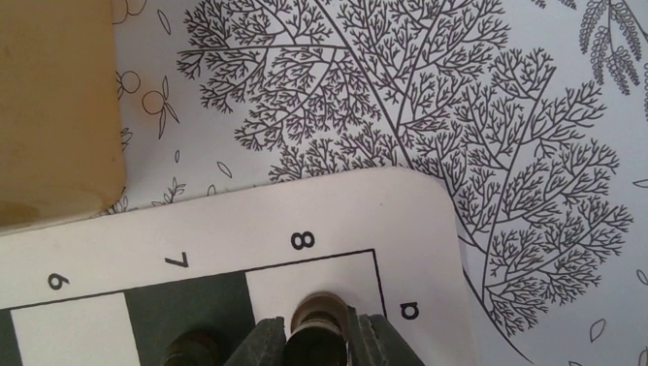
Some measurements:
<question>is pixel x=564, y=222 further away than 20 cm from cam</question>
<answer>No</answer>
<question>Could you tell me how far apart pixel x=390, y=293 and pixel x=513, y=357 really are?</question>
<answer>About 3.9 cm</answer>
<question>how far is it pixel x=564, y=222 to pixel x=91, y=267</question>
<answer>About 13.4 cm</answer>
